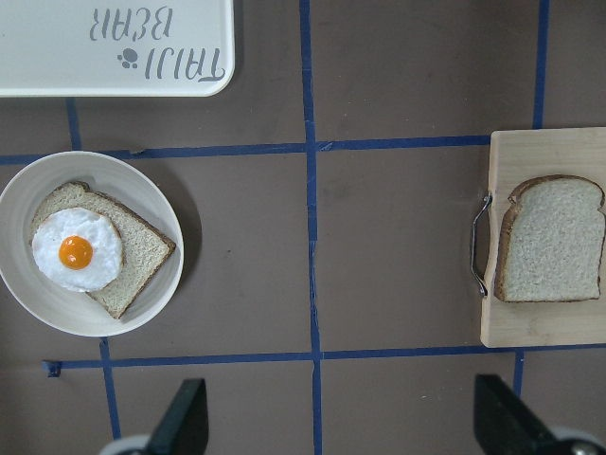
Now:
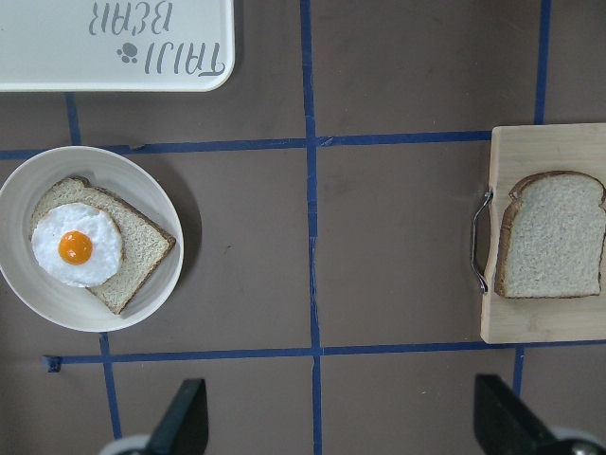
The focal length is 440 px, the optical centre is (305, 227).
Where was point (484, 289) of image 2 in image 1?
[484, 293]
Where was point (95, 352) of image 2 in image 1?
[95, 356]
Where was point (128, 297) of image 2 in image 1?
[128, 301]
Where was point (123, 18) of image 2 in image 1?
[124, 24]
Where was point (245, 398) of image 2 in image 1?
[245, 403]
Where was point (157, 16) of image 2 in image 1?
[157, 22]
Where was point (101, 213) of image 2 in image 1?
[102, 218]
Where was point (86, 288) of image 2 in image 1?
[86, 293]
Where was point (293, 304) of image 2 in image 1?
[293, 309]
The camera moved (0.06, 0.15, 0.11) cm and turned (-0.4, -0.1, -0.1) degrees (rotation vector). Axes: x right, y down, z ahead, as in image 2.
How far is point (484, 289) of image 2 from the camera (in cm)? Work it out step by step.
In image 1: (484, 293)
Lens distortion: small
Without the rotation = (484, 293) rotated by (0.4, 0.1, 0.1) degrees = (485, 290)
Shift in x = 485 - 484 = 1 px, too small to triangulate
Depth ≈ 48.5 cm
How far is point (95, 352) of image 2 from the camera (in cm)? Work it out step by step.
In image 1: (95, 356)
Lens distortion: small
Without the rotation = (95, 356) rotated by (0.4, 0.1, 0.1) degrees = (96, 352)
Shift in x = 96 - 95 = 1 px, too small to triangulate
Depth ≈ 51.2 cm
